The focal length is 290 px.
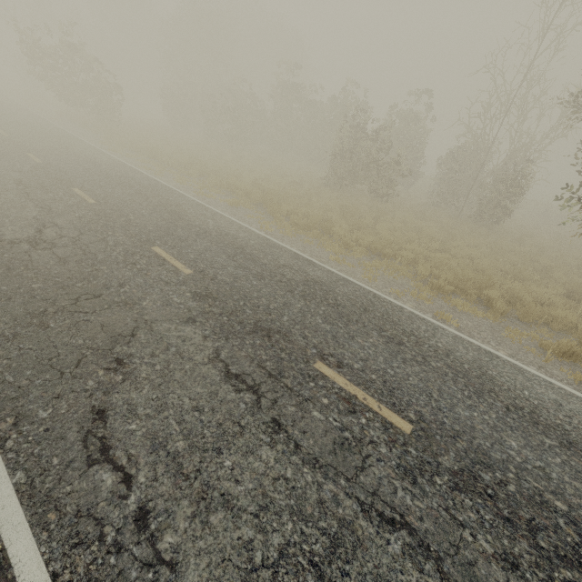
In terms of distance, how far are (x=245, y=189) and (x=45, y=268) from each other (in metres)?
9.80

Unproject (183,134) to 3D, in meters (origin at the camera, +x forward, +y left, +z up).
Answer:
(26.38, 9.77, 14.22)

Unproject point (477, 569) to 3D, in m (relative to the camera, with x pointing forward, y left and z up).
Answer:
(2.81, -1.80, -2.69)

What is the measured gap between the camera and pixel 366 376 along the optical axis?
4742 millimetres

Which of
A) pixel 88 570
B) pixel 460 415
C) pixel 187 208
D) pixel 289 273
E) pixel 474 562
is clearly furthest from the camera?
pixel 187 208

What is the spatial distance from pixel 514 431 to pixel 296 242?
7585 mm

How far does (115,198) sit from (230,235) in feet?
13.6

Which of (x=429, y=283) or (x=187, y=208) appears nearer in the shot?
(x=429, y=283)

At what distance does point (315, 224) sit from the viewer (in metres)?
11.5

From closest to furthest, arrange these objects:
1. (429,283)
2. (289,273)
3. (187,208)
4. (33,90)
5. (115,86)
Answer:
1. (289,273)
2. (429,283)
3. (187,208)
4. (115,86)
5. (33,90)

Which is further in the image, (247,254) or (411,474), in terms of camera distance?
(247,254)

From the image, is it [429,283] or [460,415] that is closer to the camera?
[460,415]

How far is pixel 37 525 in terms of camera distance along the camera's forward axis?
2.55 metres

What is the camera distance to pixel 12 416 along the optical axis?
3.26m

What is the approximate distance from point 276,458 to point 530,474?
3.36 m

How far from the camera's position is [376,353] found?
533 cm

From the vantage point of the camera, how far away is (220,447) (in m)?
3.35

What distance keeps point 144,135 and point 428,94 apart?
70.5 feet

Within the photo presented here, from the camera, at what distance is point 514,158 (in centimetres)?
1552

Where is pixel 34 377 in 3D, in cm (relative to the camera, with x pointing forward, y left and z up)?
(369, 326, -110)

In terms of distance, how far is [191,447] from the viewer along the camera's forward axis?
3293 millimetres
